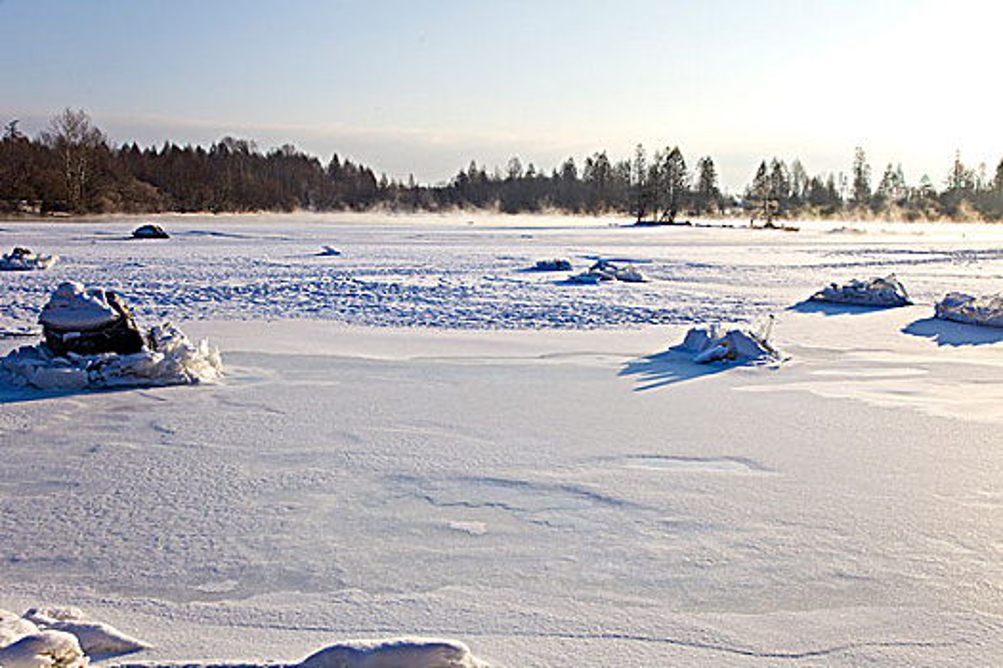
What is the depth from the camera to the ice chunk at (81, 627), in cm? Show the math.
Opposite edges: (22, 614), (150, 648)
Real size across the view ~ 40.0 cm
Size in pixels = sqrt((150 - 22)**2 + (648 - 614)**2) = 132 px
Focal length ~ 750 px
Distance = focal length * real size / size in pixels = 750 * 40.0 / 132 = 227.3 cm
